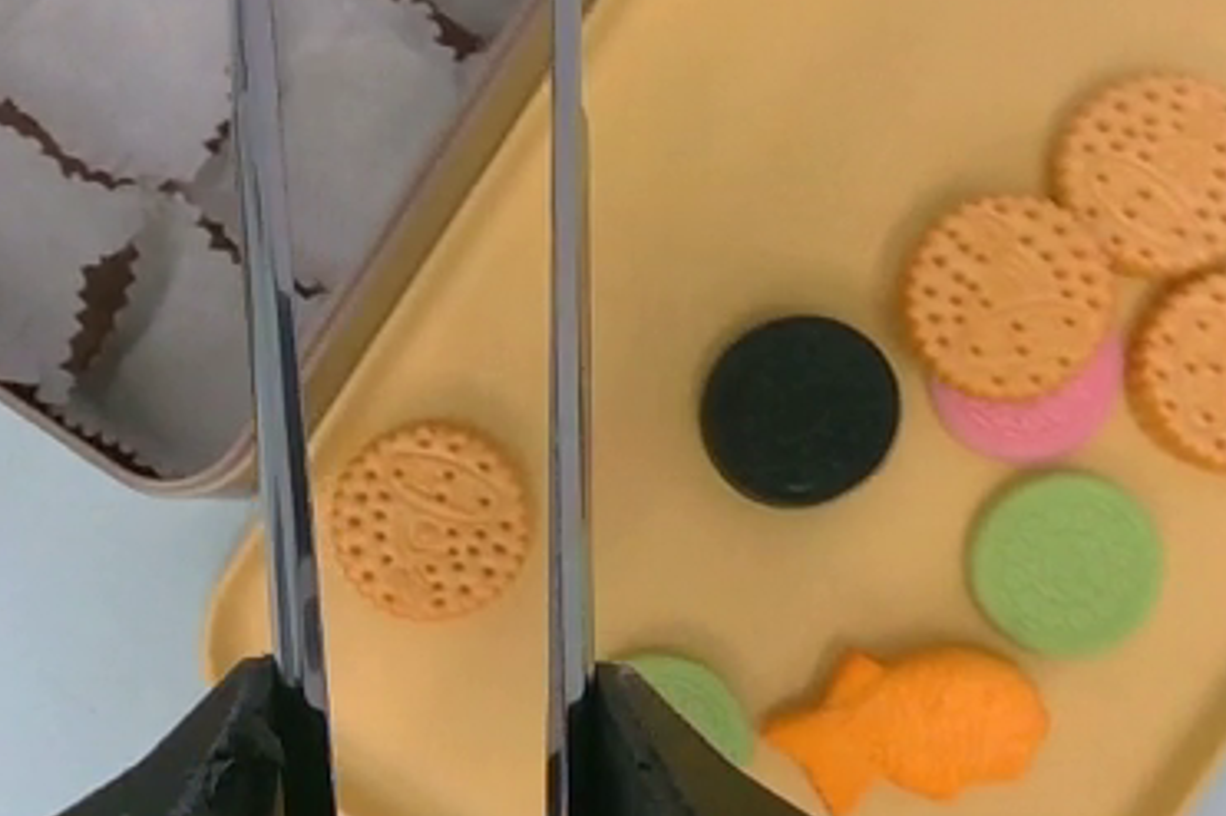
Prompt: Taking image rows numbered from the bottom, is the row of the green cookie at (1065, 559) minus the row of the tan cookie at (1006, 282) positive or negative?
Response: negative

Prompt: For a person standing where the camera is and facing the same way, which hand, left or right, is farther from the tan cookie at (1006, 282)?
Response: left

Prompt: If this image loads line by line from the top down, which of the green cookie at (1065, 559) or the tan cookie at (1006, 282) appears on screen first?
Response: the tan cookie

